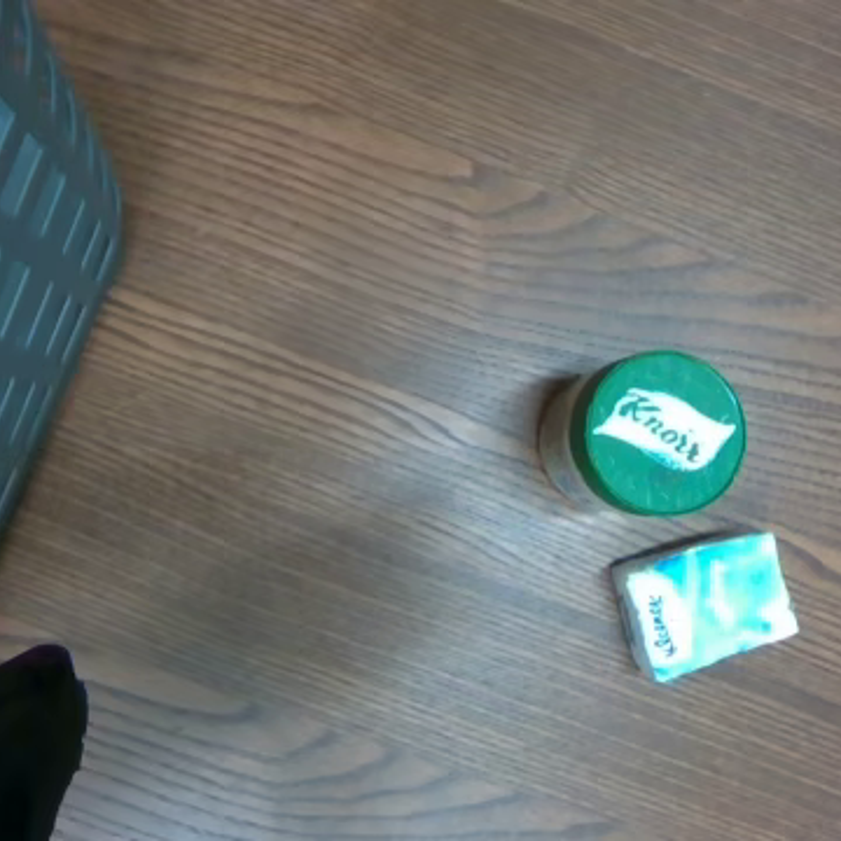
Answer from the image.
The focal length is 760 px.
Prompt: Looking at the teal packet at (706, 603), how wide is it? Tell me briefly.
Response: Somewhere near 0.054 metres.

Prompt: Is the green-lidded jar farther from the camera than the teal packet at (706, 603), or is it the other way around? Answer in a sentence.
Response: It would be the teal packet.

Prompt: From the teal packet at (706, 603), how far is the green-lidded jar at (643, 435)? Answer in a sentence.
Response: That's roughly 0.106 metres.

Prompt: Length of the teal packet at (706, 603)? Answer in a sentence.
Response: It's 0.077 metres long.

